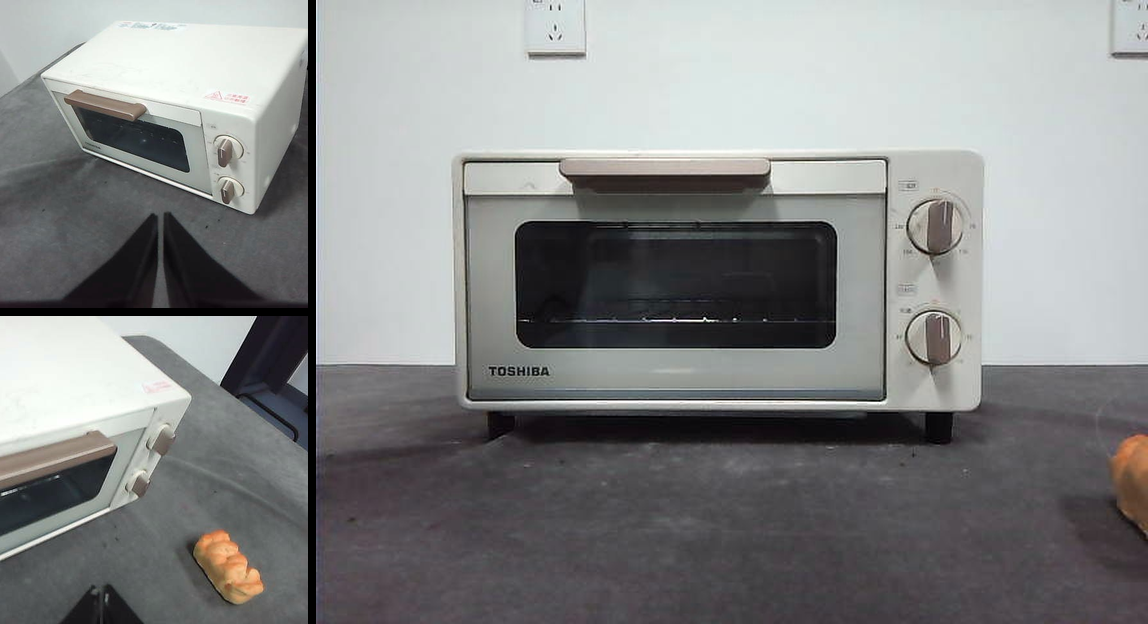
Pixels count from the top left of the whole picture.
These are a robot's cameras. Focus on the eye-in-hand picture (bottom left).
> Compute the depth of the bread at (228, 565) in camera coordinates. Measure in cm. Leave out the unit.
49.0
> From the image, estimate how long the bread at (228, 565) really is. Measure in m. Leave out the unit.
0.106
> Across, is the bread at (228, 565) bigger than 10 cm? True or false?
False
